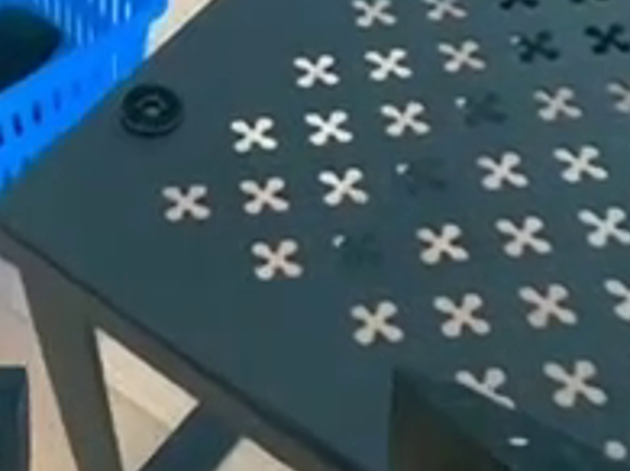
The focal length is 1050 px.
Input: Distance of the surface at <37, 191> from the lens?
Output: 5.9 inches
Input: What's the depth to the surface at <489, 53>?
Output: 6.7 inches
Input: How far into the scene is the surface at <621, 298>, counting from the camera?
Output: 5.7 inches
